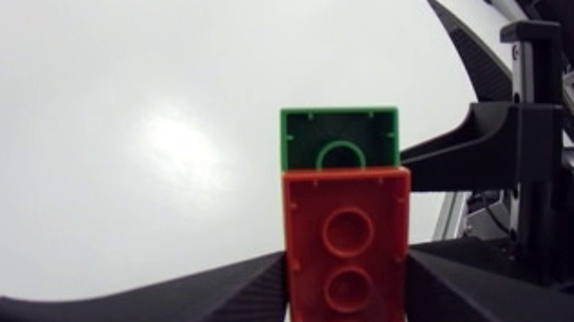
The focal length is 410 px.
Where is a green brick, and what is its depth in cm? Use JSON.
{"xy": [335, 138], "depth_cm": 10.9}
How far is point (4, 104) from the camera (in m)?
0.23
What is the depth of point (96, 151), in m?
0.27
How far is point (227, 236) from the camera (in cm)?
32.3
